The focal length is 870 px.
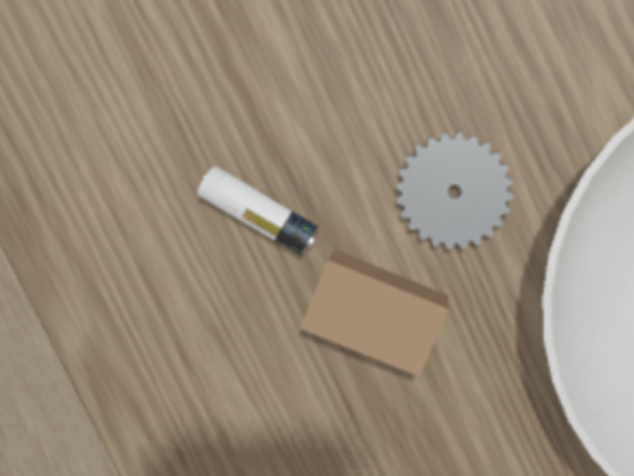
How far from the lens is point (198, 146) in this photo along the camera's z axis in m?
0.378

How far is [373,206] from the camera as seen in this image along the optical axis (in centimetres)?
37.2

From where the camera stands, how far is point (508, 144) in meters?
0.358

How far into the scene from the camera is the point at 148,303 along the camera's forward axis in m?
0.394

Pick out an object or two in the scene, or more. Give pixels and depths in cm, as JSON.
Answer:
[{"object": "gear", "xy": [459, 209], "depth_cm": 35.9}, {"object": "battery", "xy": [258, 211], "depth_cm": 36.5}, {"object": "block", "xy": [375, 311], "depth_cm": 35.7}]
